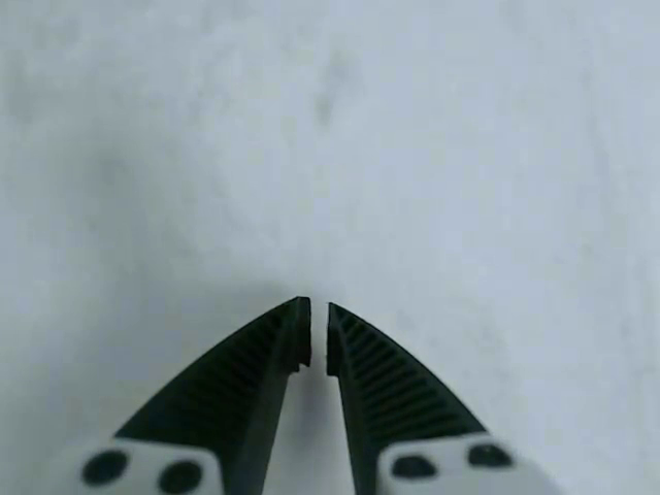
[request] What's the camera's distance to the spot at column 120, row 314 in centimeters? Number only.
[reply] 16.0
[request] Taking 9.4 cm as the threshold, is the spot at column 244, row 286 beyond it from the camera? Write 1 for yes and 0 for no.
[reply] 1
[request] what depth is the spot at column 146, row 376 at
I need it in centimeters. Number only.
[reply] 15.6
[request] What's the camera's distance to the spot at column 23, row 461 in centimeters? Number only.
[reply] 15.3
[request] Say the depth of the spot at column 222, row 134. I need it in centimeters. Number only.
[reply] 16.1
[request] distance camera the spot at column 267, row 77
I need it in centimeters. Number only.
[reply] 16.2
